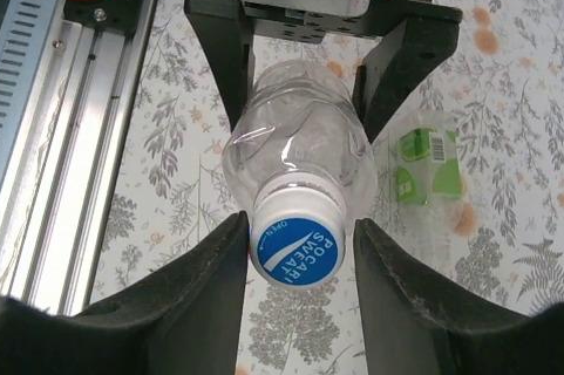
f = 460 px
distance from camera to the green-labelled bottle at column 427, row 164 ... 0.480 m
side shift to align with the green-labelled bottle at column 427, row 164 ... right by 0.127 m
